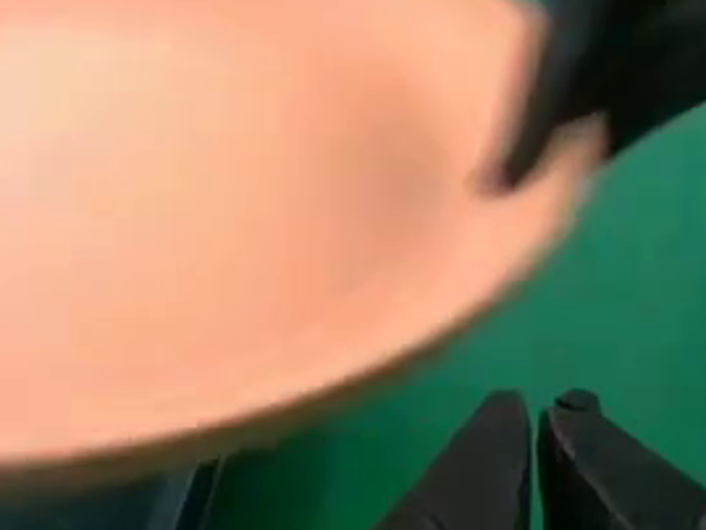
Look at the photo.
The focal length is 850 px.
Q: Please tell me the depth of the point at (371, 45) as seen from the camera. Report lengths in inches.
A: 10.3 in
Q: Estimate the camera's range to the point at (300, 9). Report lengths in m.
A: 0.273 m
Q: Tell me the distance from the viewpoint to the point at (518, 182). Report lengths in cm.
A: 20.6 cm
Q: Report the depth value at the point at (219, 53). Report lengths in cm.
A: 26.6 cm
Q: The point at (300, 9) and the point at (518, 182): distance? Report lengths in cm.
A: 10.6 cm
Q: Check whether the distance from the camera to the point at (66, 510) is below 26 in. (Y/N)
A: Y
